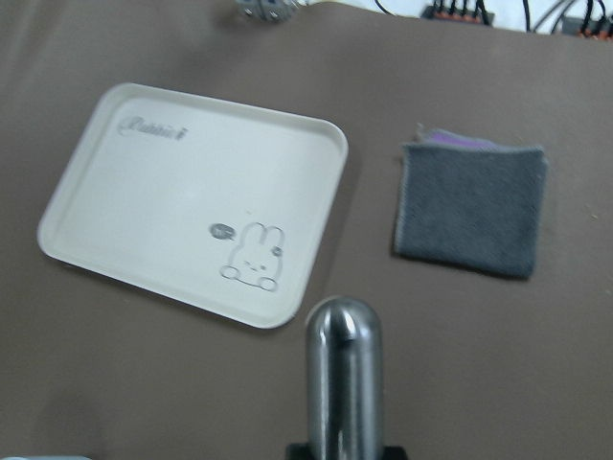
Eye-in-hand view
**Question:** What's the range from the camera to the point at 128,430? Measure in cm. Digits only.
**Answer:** 38.0

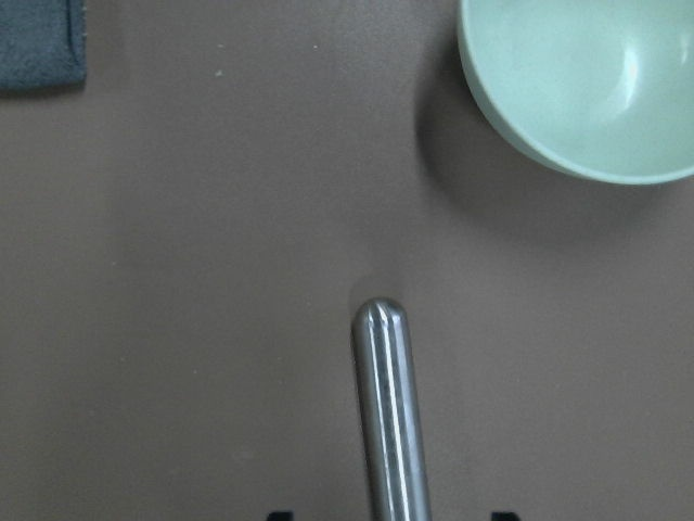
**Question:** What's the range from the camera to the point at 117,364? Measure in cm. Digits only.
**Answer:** 25.0

